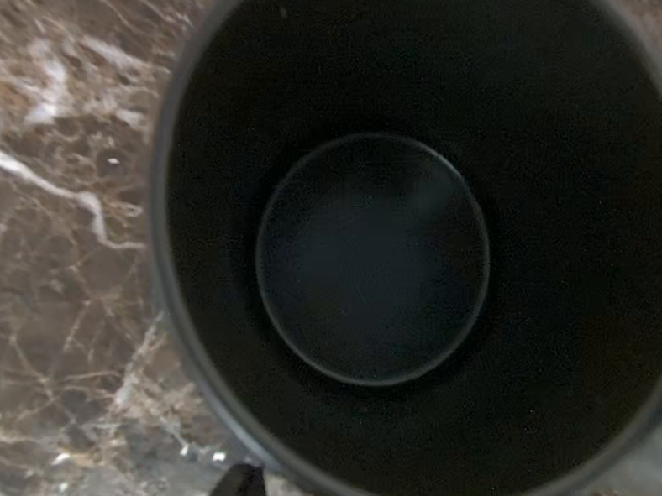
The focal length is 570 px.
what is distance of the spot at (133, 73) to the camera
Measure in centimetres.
17.6

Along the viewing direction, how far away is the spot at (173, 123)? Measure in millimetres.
77

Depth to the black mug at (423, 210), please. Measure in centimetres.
16.1

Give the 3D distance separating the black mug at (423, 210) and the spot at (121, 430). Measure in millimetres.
99

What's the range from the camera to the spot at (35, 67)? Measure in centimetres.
17.5

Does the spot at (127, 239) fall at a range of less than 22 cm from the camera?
Yes

